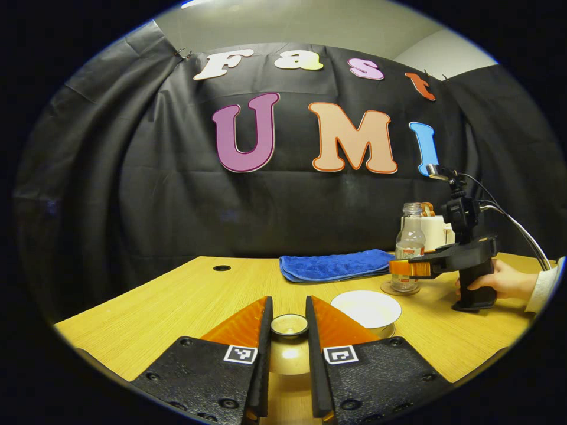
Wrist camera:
| 3D distance between point <235, 350> and point <247, 171> | 0.589m |
| distance point <294, 295> to point <146, 231> | 0.539m |
| farther from viewpoint point <235, 350> vs point <247, 171> | point <247, 171> |
| farther target (point <294, 295>, point <146, 231>) | point <146, 231> |
